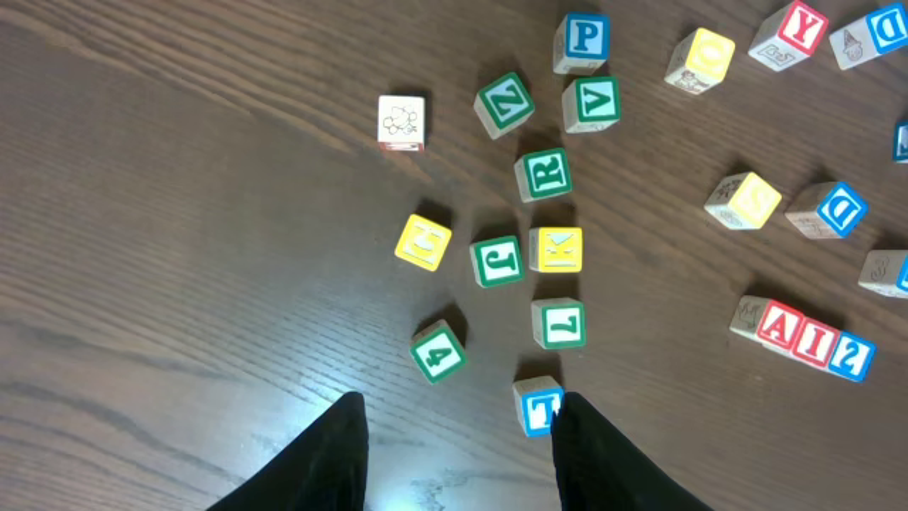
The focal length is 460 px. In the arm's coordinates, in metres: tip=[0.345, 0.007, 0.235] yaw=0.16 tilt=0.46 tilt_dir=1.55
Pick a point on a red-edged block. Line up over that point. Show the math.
Red-edged block: pixel (817, 339)
Spot straight below the gripper: (425, 301)
Offset right in the picture ~ 0.280 m
Offset up in the picture ~ -0.023 m
Picture right, in the arm's axes = (cos(yaw), sin(yaw)) = (cos(0.16), sin(0.16)) = (0.987, 0.159)
Picture up, in the arm's axes = (-sin(yaw), cos(yaw)) = (-0.159, 0.987)
Move = offset right * picture right + offset up * picture up = 0.280 * (0.987, 0.159) + (-0.023) * (-0.159, 0.987) = (0.280, 0.022) m
Target = tip + move = (0.345, 0.007) + (0.280, 0.022) = (0.625, 0.029) m
Distance to move = sqrt(0.280**2 + 0.022**2) = 0.281 m
Lined up already (within 0.02 m)? 0.281 >= 0.02, so no
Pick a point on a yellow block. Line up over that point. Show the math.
Yellow block: pixel (420, 246)
Spot straight below the gripper: (425, 301)
Offset right in the picture ~ -0.005 m
Offset up in the picture ~ 0.040 m
Picture right, in the arm's axes = (cos(yaw), sin(yaw)) = (cos(0.16), sin(0.16)) = (0.987, 0.159)
Picture up, in the arm's axes = (-sin(yaw), cos(yaw)) = (-0.159, 0.987)
Move = offset right * picture right + offset up * picture up = -0.005 * (0.987, 0.159) + 0.040 * (-0.159, 0.987) = (-0.011, 0.039) m
Target = tip + move = (0.345, 0.007) + (-0.011, 0.039) = (0.334, 0.046) m
Distance to move = sqrt((-0.011)**2 + 0.039**2) = 0.041 m
Lined up already (within 0.02 m)? 0.041 >= 0.02, so no
